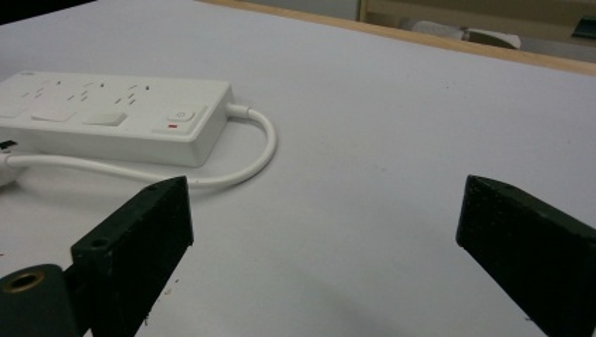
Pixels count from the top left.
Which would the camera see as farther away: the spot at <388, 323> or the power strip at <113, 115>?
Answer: The power strip at <113, 115>
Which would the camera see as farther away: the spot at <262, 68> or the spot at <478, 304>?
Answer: The spot at <262, 68>
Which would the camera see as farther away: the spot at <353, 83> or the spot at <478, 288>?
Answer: The spot at <353, 83>
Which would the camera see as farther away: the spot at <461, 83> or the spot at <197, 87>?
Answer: The spot at <461, 83>
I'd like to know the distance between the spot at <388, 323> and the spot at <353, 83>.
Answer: Approximately 9.0 inches
